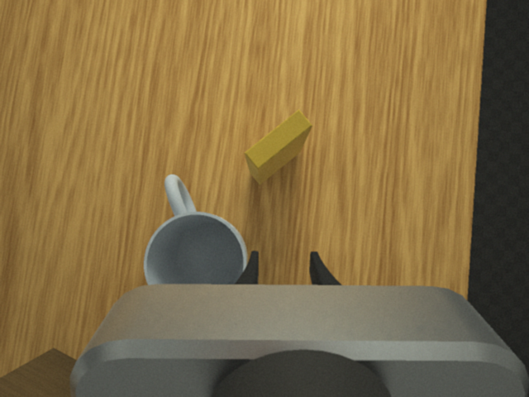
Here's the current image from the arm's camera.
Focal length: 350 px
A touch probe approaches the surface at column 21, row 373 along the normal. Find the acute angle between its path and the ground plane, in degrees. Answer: Approximately 0 deg
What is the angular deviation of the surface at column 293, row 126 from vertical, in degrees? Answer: Approximately 90 deg
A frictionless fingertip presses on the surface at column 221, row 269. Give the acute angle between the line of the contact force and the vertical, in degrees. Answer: Approximately 0 deg
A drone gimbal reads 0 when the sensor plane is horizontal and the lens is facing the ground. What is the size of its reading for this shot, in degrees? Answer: Approximately 5 deg
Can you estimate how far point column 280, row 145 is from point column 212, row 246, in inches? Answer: Approximately 5 inches
